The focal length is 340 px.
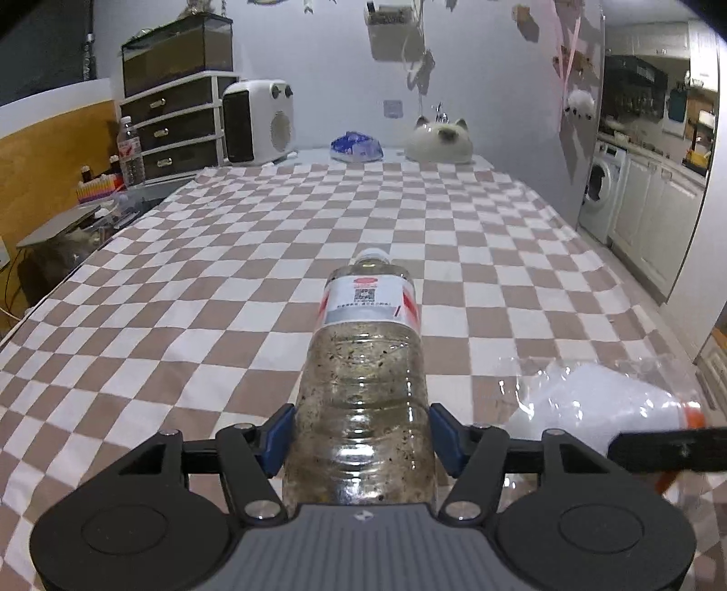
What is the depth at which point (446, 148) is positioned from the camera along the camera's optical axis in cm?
71.4

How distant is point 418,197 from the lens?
512 mm

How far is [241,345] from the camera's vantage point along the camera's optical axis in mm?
249

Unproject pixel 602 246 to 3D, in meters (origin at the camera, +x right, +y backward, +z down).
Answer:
(1.947, -2.180, -0.693)

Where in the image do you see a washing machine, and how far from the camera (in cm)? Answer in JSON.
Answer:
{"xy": [602, 191], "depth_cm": 206.5}

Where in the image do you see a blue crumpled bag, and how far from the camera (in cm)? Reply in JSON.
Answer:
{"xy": [357, 147], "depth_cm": 71.6}

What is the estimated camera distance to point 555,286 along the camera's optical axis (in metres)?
0.311

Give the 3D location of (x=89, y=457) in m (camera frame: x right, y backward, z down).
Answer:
(-0.182, -0.159, 0.084)

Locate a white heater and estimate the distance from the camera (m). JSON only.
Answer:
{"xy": [258, 122], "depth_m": 0.642}

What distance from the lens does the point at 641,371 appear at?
0.212 m

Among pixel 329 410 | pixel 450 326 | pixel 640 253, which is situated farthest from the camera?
pixel 640 253

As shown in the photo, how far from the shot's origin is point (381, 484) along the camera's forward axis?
0.104 m

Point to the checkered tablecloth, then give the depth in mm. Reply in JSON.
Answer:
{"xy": [226, 282], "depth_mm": 320}

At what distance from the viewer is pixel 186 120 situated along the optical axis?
2.251ft

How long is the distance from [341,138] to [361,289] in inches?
29.06

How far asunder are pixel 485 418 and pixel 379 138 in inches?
37.55

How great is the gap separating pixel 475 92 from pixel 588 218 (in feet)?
7.507

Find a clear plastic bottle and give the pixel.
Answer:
(363, 363)

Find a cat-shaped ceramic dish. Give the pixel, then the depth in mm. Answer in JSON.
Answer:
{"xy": [438, 141], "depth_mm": 707}

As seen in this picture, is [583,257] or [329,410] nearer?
[329,410]

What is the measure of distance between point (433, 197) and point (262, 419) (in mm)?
451

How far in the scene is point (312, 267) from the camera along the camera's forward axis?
0.339 metres

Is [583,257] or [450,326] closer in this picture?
[450,326]
